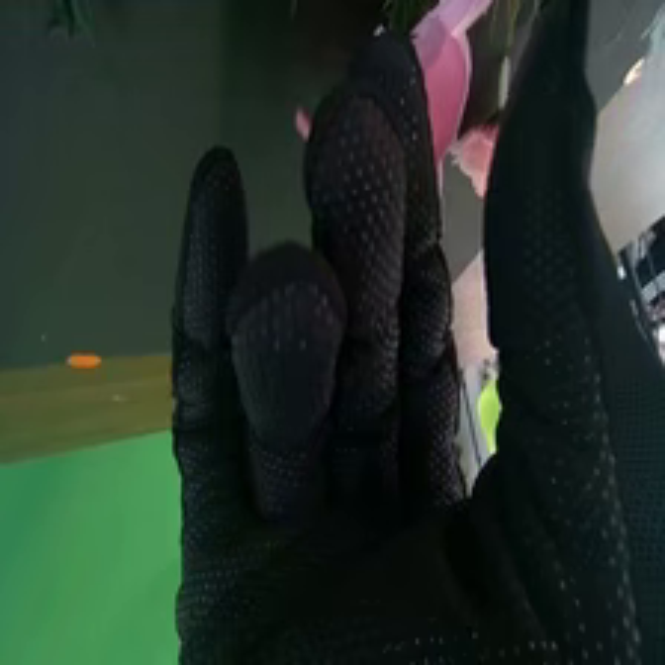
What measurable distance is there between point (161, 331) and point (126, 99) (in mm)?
126

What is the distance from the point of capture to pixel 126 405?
293 millimetres

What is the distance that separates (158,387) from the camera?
288 mm

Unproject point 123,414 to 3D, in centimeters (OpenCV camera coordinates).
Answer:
(-19.2, 4.3, 30.1)

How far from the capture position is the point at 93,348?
227mm

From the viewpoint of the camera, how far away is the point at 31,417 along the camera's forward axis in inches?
10.22

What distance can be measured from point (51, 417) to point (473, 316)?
417mm

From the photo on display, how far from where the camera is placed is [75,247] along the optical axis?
0.17 meters

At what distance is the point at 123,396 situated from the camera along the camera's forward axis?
28.1 centimetres

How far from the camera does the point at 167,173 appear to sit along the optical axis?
0.526 feet

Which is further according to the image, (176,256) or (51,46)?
(176,256)

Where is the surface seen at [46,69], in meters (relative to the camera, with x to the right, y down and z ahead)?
(-0.102, -0.052, 0.118)

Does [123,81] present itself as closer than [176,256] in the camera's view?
Yes

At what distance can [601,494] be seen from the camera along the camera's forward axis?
0.06 m

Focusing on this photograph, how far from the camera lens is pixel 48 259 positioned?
0.17 m

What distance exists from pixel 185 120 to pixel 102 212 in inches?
2.15

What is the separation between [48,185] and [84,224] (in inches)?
0.75

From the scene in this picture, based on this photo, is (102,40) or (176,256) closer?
(102,40)

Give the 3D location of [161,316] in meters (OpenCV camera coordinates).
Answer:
(-0.119, -0.005, 0.229)

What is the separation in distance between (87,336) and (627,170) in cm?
42.5
